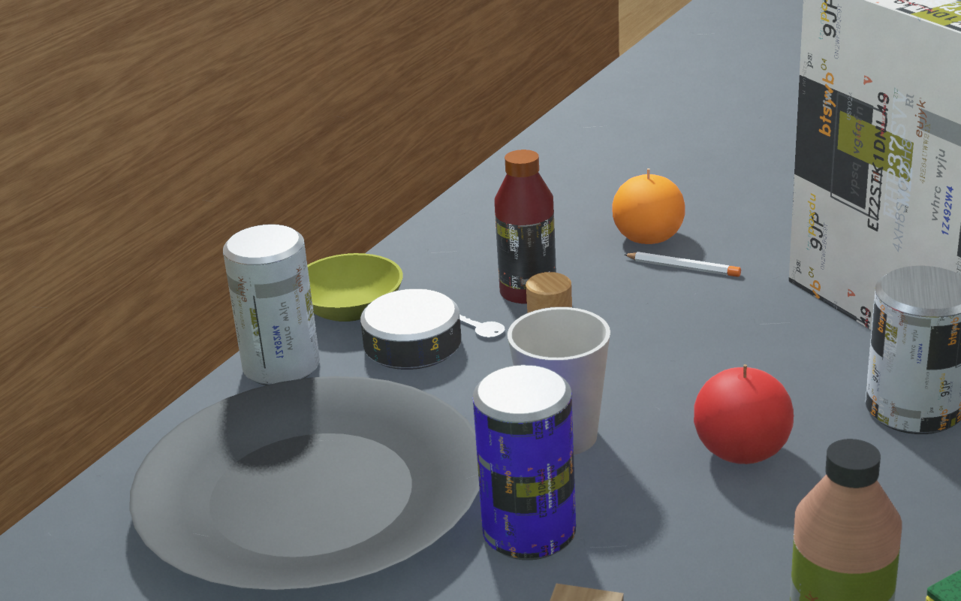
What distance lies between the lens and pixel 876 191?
1179 mm

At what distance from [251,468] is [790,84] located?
3.006 ft

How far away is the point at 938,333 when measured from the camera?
3.457ft

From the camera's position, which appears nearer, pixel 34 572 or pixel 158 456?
pixel 34 572

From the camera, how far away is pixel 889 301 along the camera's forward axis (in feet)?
3.49

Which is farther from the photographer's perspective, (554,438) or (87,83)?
(87,83)

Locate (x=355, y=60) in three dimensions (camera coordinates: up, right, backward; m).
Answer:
(0.315, -0.164, -1.906)

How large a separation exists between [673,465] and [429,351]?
0.792ft

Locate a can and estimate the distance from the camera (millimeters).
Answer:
(272, 303), 1173 millimeters

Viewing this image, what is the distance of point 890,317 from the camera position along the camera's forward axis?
3.499ft

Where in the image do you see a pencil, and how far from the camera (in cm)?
[685, 264], 134.6 cm

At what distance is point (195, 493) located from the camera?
3.537ft

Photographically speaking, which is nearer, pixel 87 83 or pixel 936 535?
pixel 936 535

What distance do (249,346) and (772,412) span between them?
16.99 inches

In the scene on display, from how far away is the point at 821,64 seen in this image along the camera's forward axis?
3.910 ft

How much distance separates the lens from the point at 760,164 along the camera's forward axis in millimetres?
1541

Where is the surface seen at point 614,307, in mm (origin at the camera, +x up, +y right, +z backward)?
(-6, 120, -1296)

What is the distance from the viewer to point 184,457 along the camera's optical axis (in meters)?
1.11

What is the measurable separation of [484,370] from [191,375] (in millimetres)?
628
